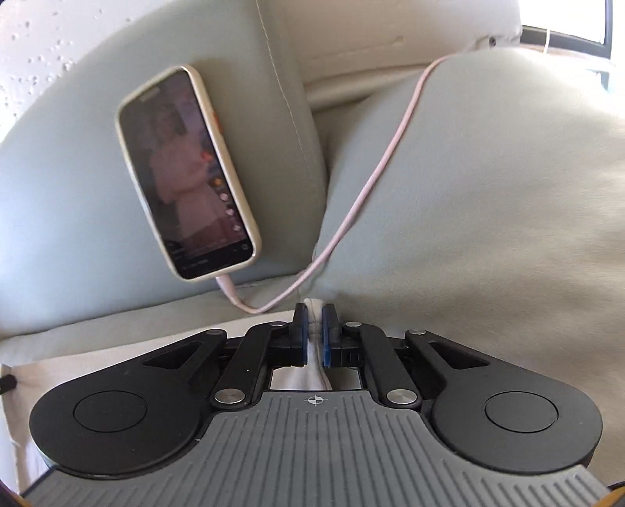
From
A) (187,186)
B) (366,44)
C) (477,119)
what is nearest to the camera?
(477,119)

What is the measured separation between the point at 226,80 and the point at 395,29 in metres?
0.220

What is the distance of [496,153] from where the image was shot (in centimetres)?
13.0

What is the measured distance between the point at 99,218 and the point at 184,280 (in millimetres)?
97

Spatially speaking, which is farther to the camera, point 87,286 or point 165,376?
point 87,286

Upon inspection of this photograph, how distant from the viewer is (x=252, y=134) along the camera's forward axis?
16.4cm

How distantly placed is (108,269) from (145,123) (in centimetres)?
13.8

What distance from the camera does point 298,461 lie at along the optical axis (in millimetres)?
40

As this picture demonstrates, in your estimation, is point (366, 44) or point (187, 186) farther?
point (366, 44)

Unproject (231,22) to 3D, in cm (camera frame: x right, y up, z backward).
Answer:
(-5.7, 14.5, -14.0)

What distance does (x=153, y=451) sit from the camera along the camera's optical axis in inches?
1.44

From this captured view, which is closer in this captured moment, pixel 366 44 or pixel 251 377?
pixel 251 377

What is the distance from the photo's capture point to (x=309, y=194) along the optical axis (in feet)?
0.603

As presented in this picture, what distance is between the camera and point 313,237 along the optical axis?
191 mm

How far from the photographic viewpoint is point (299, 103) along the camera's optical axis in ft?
0.547

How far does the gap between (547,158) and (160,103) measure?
23.3 centimetres

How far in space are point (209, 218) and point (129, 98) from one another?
11.1 centimetres

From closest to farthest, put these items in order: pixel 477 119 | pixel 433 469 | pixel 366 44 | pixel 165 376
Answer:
pixel 433 469 < pixel 165 376 < pixel 477 119 < pixel 366 44

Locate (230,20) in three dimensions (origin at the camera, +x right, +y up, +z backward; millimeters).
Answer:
(-58, 147, -139)

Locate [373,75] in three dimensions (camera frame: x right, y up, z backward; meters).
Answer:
(0.057, 0.181, -0.264)

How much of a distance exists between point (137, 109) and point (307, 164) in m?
0.128

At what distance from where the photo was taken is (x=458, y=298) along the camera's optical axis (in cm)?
11.0

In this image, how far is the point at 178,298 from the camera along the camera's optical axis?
222mm
